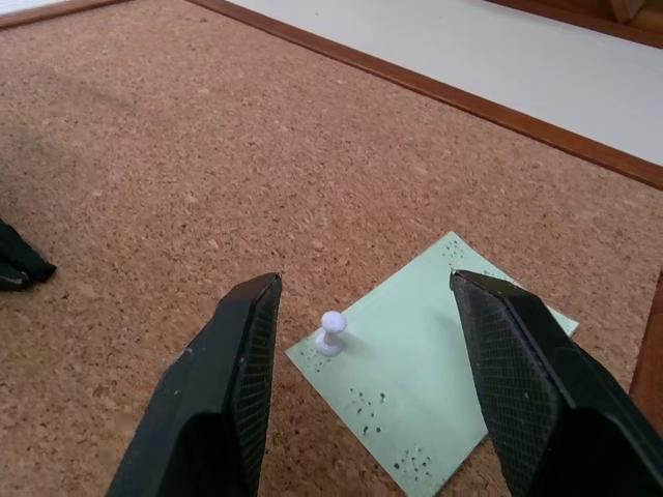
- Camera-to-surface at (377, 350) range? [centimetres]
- Measured from the camera, the surface at (377, 350) is 11.8 cm away.
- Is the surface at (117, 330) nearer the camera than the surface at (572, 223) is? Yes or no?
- Yes.
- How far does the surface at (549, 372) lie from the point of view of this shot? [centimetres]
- The range from the camera to the surface at (549, 372) is 6.4 cm.
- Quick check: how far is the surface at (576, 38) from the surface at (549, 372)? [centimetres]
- Measured in 3D, the distance from the surface at (576, 38) to the surface at (549, 372) is 37.3 cm.
